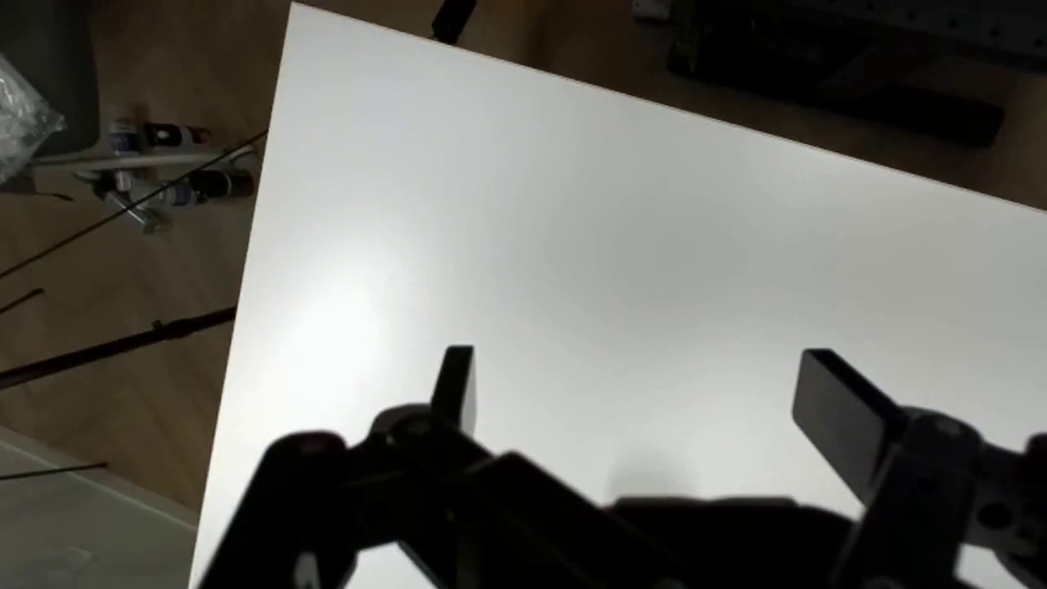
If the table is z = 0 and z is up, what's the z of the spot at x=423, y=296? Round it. Approx. 0 inches
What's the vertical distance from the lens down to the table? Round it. Approx. 23 inches
